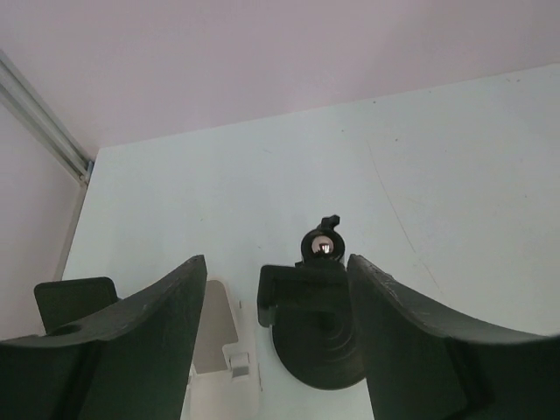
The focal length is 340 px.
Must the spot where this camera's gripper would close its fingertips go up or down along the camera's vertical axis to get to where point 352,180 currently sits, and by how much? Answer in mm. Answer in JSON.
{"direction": "up", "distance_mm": 61}

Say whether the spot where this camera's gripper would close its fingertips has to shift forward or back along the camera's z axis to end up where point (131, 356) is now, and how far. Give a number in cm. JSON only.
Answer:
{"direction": "back", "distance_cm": 7.6}

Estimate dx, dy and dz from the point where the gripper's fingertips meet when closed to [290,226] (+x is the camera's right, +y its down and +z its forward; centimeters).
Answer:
(1.2, -0.1, 28.5)

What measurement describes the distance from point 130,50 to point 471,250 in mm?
484

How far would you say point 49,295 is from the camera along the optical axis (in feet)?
0.889

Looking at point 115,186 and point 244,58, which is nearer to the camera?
point 244,58

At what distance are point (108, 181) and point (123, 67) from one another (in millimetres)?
169

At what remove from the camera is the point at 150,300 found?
9.3 cm

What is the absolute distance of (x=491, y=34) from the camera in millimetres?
477

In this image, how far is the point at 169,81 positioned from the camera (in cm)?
47.8

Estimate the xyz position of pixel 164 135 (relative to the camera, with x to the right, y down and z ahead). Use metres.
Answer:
(-0.193, -0.126, 0.554)

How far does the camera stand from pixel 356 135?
0.507 m

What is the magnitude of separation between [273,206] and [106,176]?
0.904 ft

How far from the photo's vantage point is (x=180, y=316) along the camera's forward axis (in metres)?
0.107

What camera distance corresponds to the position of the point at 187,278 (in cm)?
11.5

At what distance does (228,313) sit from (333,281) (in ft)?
0.433

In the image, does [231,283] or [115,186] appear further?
[115,186]

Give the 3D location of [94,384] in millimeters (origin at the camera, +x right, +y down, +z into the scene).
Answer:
(-33, 30, 60)

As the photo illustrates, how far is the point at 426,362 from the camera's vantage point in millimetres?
68

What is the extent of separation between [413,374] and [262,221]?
1.228 feet

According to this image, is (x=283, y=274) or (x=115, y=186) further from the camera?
(x=115, y=186)

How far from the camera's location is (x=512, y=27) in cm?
47.3

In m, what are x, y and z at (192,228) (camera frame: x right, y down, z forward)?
(-0.119, 0.021, 0.452)

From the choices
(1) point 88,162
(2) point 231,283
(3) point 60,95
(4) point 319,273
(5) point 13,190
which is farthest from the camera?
(1) point 88,162

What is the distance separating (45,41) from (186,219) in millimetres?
276

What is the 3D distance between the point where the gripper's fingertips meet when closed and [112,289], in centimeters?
19.5

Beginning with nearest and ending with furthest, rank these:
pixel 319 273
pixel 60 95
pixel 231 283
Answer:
pixel 319 273 → pixel 231 283 → pixel 60 95
